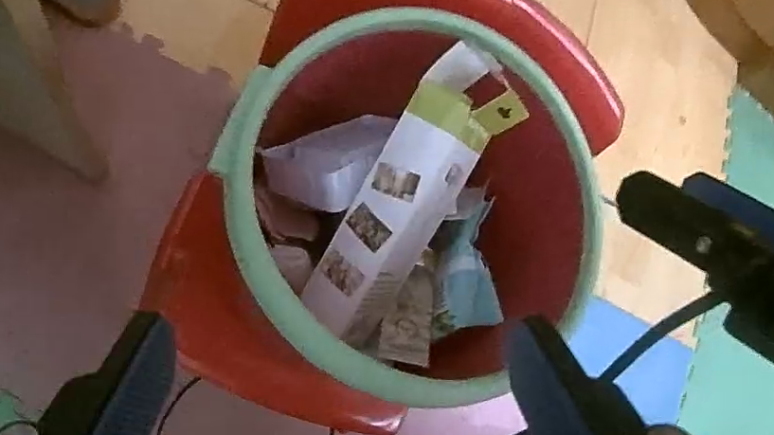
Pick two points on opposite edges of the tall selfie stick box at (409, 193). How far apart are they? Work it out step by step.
True size ≈ 5.7 cm
Edge pixels: (372, 167), (444, 218)
Size in the image = √((444 − 372)² + (218 − 167)²) = 88 px
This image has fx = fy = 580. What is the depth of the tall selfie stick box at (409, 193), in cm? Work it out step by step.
Distance from the camera = focal length × true size / size in the image = 580 × 5.7 / 88 = 37.6 cm
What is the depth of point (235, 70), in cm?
84.8
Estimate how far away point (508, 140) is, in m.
0.436
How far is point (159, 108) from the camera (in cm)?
80.4
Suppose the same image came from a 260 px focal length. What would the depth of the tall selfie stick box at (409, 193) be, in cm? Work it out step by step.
Distance from the camera = focal length × true size / size in the image = 260 × 5.7 / 88 = 16.8 cm
